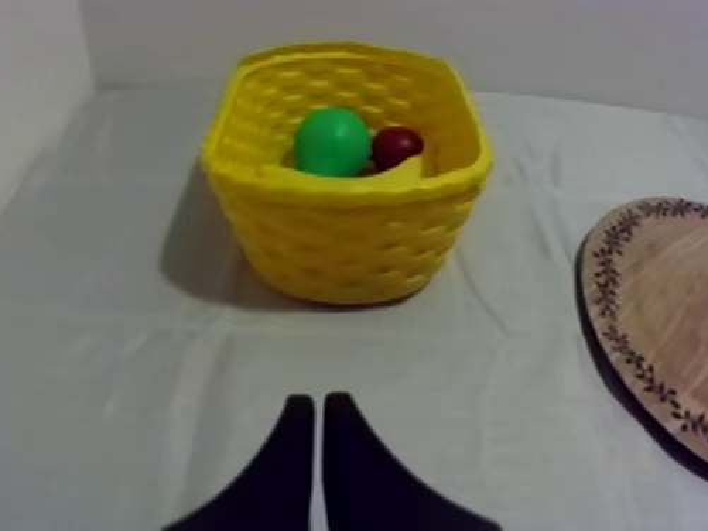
Q1. What's the distance to the yellow basket at x=346, y=233 from the camera position?
a: 325 mm
b: 162 mm
A1. a

Q2. distance camera the round green toy fruit at x=331, y=140
a: 230 mm
b: 1767 mm
c: 895 mm
d: 454 mm
A2. d

Q3. Straight-line distance, the yellow basket at x=346, y=233 to the small red fruit at x=397, y=143?
a: 355 mm
b: 175 mm
c: 720 mm
A3. b

Q4. I'd like the distance from the camera to the small red fruit at x=397, y=143.
a: 470 mm
b: 805 mm
A4. a

Q5. Where along the depth axis is point x=563, y=335, counting from the camera?
a: 360 mm
b: 1217 mm
c: 196 mm
d: 662 mm
A5. a

Q6. Along the viewing direction, how far away is point x=67, y=390?
a: 322 mm
b: 544 mm
A6. a

Q7. depth from camera for point x=216, y=343
a: 356 mm
b: 217 mm
A7. a

Q8. Which is at less depth: point x=102, y=489 or point x=358, y=346?
a: point x=358, y=346
b: point x=102, y=489
A8. b

